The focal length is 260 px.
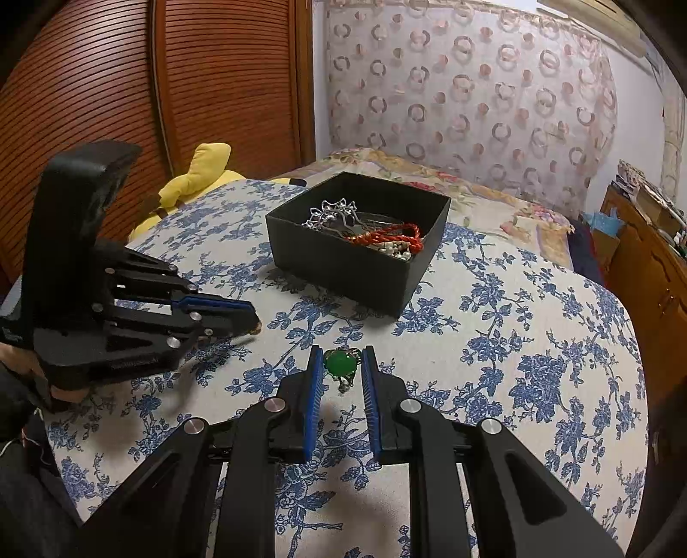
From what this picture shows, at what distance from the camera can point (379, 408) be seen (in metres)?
0.08

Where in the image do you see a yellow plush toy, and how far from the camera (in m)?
[193, 180], 0.561 m

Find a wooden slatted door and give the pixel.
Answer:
[129,86]

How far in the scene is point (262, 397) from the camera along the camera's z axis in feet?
0.52

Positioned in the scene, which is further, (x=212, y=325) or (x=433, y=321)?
(x=433, y=321)

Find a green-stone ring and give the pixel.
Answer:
[340,364]

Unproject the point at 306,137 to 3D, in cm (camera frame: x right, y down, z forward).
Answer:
(-20.8, -88.6, 135.4)

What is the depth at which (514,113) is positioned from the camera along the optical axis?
1.24m

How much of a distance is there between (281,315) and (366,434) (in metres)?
0.11

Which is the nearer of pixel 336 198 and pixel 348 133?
pixel 336 198

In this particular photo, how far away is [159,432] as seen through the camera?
0.427 feet

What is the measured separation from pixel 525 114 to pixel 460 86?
50.5 cm

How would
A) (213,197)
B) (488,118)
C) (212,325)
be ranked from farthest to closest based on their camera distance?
(488,118), (213,197), (212,325)

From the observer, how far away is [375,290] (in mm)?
193

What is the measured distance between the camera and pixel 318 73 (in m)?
1.64

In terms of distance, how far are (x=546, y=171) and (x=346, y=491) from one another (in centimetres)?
216.2

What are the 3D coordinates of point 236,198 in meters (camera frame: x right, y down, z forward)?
(-0.168, -0.145, 0.381)

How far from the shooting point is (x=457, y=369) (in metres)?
0.17

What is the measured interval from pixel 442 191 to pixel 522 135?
107.9cm

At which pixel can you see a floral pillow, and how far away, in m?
(472, 189), 1.113 m

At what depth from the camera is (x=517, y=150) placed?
1.40 m
